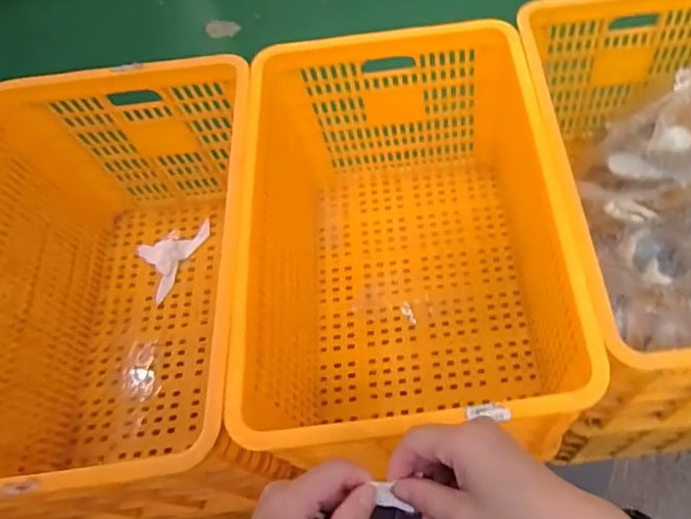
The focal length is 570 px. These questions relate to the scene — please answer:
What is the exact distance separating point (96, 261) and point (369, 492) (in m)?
0.956

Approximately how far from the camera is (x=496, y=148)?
1086 mm

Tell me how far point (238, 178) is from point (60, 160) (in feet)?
1.513

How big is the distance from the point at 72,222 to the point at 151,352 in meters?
0.279

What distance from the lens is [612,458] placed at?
1.180 metres

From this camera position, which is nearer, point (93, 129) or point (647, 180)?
point (647, 180)

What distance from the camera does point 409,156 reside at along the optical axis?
1.147 metres

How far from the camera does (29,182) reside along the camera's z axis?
1006 millimetres

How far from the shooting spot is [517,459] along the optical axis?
32.2 cm

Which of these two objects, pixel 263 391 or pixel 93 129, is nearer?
pixel 263 391

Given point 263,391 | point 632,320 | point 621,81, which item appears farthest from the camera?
point 621,81

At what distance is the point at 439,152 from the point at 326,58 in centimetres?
32.8

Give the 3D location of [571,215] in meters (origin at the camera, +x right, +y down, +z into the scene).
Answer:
(0.285, -0.056, 0.678)

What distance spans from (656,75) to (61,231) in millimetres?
1112

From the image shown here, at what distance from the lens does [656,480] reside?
45.90 inches

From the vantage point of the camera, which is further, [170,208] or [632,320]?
[170,208]

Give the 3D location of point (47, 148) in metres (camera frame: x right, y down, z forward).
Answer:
(-0.499, -0.198, 1.064)

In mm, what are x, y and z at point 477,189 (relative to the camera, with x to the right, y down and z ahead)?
(278, -147, 1143)

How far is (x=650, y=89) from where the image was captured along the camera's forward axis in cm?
98.7

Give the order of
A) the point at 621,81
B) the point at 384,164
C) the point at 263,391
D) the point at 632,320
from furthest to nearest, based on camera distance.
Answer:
the point at 384,164
the point at 621,81
the point at 632,320
the point at 263,391

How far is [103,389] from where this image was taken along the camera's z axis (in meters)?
1.100

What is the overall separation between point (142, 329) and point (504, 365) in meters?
0.661

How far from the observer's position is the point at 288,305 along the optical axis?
2.947 feet
